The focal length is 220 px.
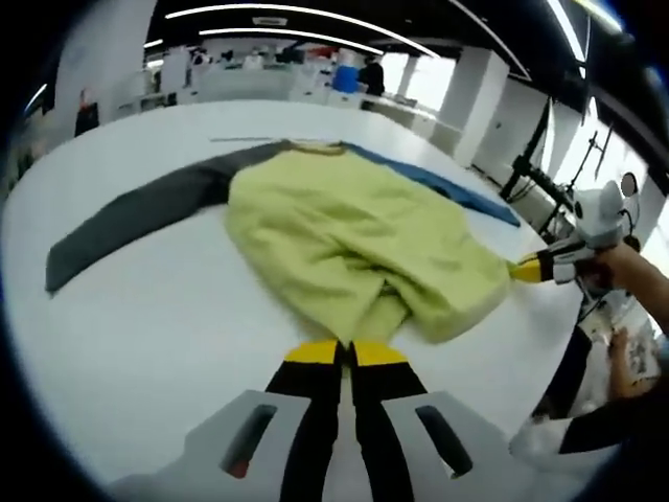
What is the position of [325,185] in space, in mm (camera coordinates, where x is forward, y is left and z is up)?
(281, 23, 80)

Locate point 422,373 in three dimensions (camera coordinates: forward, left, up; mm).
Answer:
(142, -61, -97)

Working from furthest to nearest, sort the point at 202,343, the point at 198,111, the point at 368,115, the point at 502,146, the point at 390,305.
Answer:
the point at 502,146 → the point at 368,115 → the point at 198,111 → the point at 390,305 → the point at 202,343

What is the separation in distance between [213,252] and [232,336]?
8.5 centimetres

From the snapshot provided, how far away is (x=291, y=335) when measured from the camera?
0.147 m

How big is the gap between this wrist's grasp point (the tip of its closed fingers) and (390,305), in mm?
59

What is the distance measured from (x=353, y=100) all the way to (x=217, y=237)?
2453mm

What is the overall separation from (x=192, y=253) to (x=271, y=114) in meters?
0.584

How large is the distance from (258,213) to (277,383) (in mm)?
162

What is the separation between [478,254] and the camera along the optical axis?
8.76 inches

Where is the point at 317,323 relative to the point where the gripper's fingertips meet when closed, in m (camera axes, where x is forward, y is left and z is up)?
(0.017, 0.015, 0.000)

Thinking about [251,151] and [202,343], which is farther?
[251,151]

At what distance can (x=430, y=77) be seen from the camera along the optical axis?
375.0 cm

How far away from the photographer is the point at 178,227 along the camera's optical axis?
0.190 meters

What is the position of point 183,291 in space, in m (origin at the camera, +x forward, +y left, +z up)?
(0.146, 0.132, -0.036)

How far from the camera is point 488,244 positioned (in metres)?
0.307

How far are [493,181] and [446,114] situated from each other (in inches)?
63.75

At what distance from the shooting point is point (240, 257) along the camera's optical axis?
185mm

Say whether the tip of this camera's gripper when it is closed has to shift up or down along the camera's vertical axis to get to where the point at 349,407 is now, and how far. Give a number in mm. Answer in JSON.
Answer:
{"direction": "down", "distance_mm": 53}

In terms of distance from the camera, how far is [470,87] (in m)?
2.614

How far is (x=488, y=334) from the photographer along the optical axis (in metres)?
0.178

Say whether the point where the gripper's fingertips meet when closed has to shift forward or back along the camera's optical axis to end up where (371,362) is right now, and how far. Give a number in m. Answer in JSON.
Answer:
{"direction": "back", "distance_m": 0.035}

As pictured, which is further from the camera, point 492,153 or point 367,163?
point 492,153

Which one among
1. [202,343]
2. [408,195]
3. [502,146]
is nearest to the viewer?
[202,343]

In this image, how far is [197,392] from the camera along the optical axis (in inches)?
3.84

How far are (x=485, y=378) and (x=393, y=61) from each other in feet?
20.776
